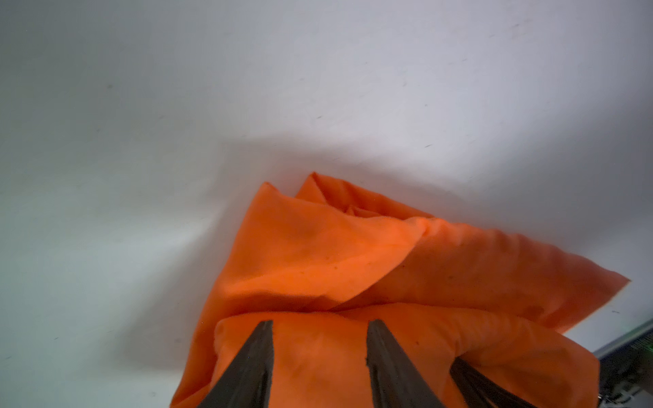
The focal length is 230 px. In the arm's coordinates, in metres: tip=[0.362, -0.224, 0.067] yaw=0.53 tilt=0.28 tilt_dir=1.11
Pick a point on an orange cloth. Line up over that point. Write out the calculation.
Orange cloth: at (336, 252)
Going straight down, the gripper lands at: (312, 287)
Error right in the image ≈ 0.012 m
Error up in the image ≈ 0.021 m
Image right, in the arm's axes = (cos(yaw), sin(yaw)) = (cos(0.53), sin(0.53)) = (0.863, 0.506)
Image up, in the arm's axes = (-sin(yaw), cos(yaw)) = (-0.506, 0.863)
Move = error right × image right + error up × image up = 0.012 × (0.863, 0.506) + 0.021 × (-0.506, 0.863) = (0.000, 0.024) m
New position = tip + move = (0.362, -0.224) + (0.000, 0.024) = (0.362, -0.200) m
Length of the move = √(0.000² + 0.024²) = 0.024 m
Already lined up (within 0.02 m)? 0.024 ≥ 0.02, so no
